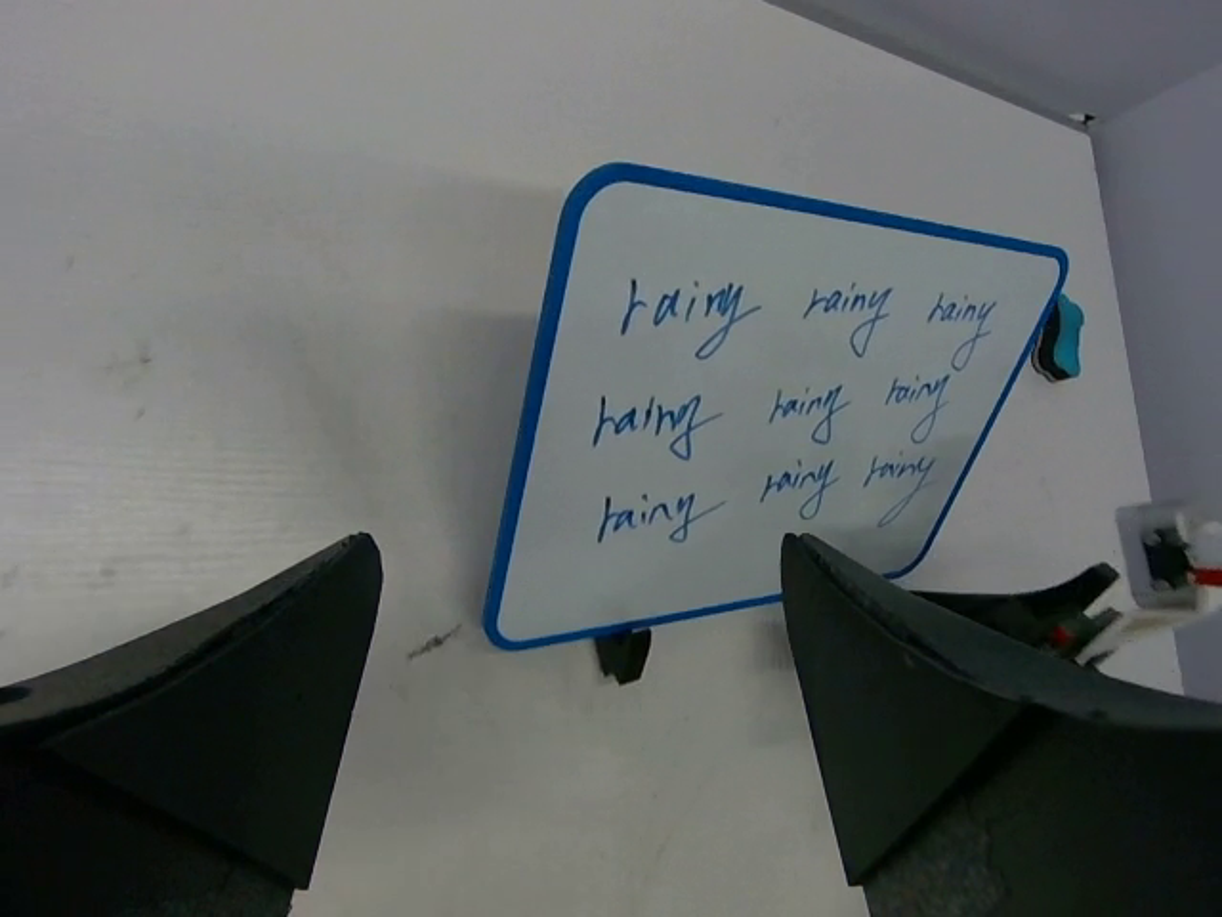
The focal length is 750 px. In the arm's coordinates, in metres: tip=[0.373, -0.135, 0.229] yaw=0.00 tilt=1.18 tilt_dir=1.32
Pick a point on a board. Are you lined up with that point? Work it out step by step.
Board: at (766, 363)
Going straight down, the gripper lands at: (348, 594)
Offset right in the image ≈ 0.139 m
Offset up in the image ≈ 0.098 m
Image right, in the arm's axes = (cos(yaw), sin(yaw)) = (cos(0.00), sin(0.00)) = (1.000, 0.000)
Image up, in the arm's axes = (-sin(yaw), cos(yaw)) = (0.000, 1.000)
Move = offset right × image right + offset up × image up = 0.139 × (1.000, 0.000) + 0.098 × (0.000, 1.000) = (0.139, 0.098) m
Goal = tip + move = (0.373, -0.135) + (0.139, 0.098) = (0.512, -0.037) m
Length of the move = √(0.139² + 0.098²) = 0.170 m
Lined up (within 0.02 m)? 0.170 ≥ 0.02, so no
